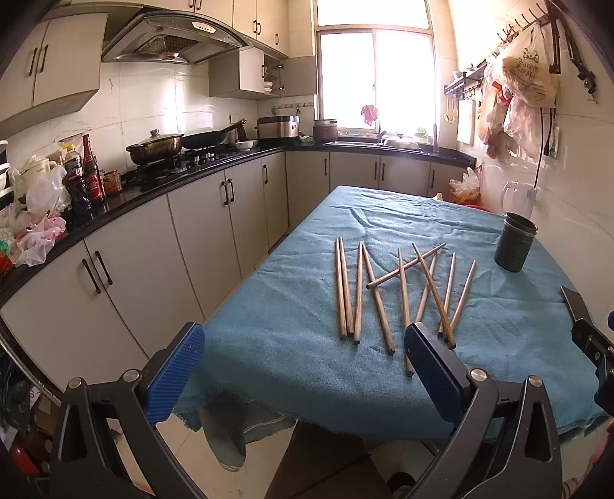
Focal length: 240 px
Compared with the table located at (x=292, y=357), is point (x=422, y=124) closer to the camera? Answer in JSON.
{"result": false}
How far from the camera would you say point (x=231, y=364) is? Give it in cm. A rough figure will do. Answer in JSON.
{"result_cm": 22}
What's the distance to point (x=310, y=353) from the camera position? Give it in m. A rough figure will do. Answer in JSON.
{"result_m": 0.22}
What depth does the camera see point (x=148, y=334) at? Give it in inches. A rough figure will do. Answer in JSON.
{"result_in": 30}
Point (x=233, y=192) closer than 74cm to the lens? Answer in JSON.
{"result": false}
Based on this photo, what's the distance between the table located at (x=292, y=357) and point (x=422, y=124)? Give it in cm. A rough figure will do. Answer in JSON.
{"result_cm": 224}
